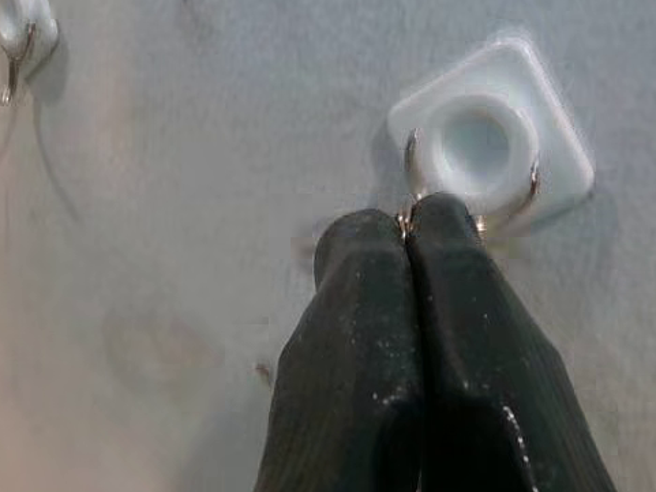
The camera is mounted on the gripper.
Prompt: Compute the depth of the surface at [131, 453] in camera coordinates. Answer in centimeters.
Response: 27.1 cm

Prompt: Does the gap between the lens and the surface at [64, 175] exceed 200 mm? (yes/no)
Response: yes

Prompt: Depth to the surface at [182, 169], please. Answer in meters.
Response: 0.203 m

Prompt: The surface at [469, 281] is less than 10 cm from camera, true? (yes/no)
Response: yes

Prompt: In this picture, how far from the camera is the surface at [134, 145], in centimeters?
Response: 21.8 cm

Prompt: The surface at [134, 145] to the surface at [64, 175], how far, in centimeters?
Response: 5.7 cm

